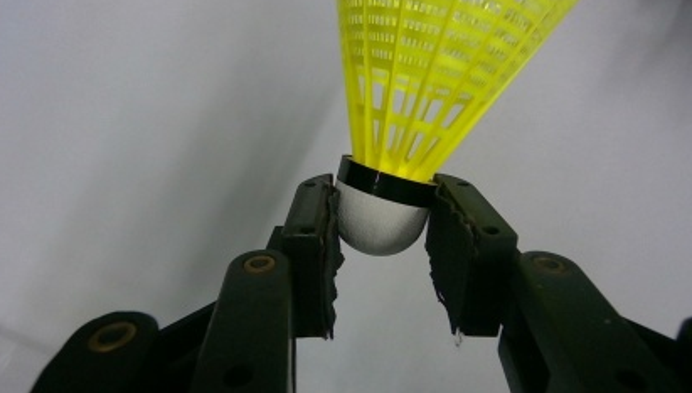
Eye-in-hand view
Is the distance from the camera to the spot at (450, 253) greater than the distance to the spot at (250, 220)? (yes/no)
no
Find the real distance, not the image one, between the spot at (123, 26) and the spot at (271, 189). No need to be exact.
13 centimetres
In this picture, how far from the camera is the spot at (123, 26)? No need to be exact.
22 centimetres
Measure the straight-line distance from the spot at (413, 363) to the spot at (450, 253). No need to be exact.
16 centimetres
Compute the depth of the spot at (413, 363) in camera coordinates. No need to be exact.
22 centimetres
